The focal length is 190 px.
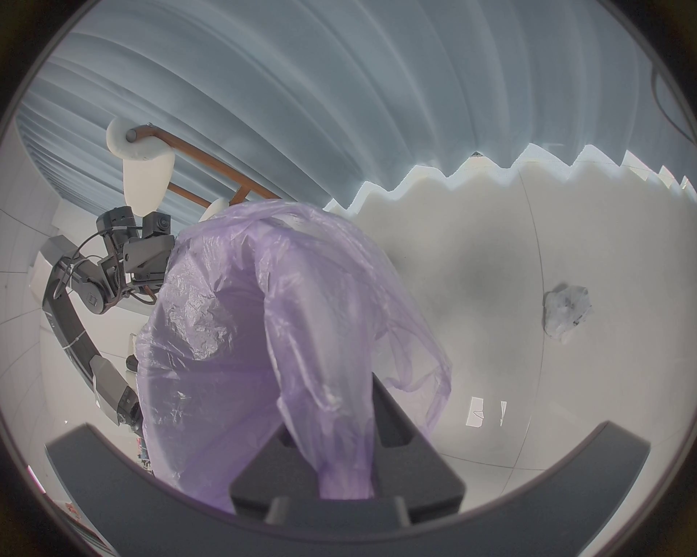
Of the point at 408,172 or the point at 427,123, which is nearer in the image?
the point at 427,123

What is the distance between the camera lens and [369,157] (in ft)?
1.642

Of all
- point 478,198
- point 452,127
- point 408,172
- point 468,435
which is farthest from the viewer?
point 408,172

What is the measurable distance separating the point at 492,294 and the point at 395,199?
421 millimetres

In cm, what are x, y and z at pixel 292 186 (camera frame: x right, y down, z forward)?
(-22.0, -36.7, 67.8)

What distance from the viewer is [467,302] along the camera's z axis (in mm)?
389

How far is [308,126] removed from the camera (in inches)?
18.22

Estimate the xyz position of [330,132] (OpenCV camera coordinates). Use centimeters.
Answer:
(-5.4, -45.2, 48.5)

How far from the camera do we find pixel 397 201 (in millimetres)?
593

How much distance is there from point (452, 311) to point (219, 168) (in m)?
0.661

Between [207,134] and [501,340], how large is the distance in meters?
0.996

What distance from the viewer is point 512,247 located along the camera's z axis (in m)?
0.348

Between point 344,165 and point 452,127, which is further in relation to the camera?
point 344,165

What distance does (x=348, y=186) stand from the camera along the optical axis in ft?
2.169

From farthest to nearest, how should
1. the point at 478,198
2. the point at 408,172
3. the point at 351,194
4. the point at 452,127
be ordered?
the point at 351,194, the point at 408,172, the point at 478,198, the point at 452,127

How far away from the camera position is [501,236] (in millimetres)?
369

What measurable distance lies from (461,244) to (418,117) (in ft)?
1.100

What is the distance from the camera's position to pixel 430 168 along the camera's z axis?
54.1 centimetres

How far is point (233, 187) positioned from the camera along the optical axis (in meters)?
0.720

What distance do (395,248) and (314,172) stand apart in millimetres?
361

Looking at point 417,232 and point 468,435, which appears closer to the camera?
point 468,435

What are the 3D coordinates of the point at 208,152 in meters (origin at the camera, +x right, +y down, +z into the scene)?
(-0.491, -0.450, 0.487)
